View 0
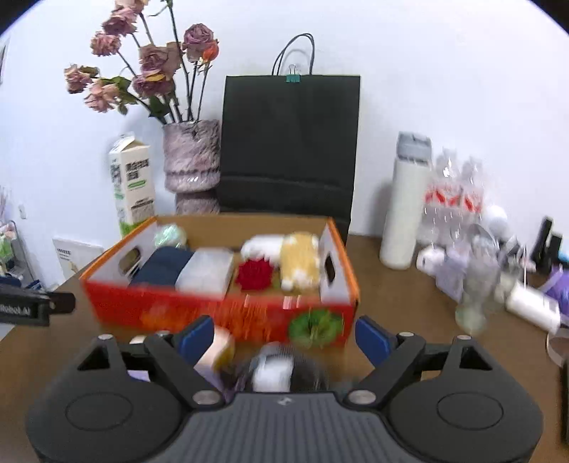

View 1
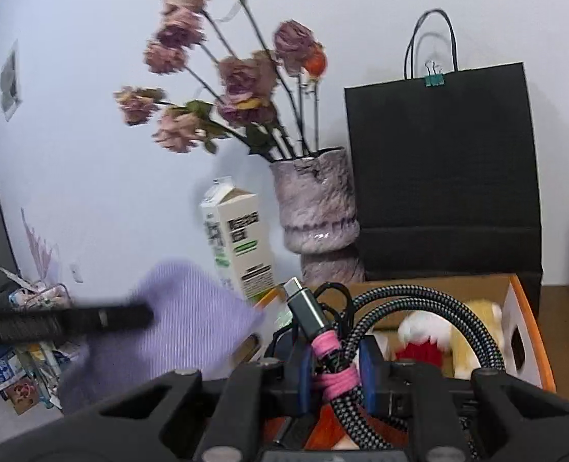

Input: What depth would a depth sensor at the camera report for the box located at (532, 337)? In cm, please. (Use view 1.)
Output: 27.0cm
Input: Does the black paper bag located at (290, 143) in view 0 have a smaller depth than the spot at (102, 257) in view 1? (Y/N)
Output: Y
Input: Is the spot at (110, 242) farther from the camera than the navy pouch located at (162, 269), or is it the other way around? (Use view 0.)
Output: the spot at (110, 242)
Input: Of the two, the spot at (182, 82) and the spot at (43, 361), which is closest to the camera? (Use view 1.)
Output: the spot at (182, 82)
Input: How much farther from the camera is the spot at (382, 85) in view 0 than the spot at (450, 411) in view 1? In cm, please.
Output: 35.8cm
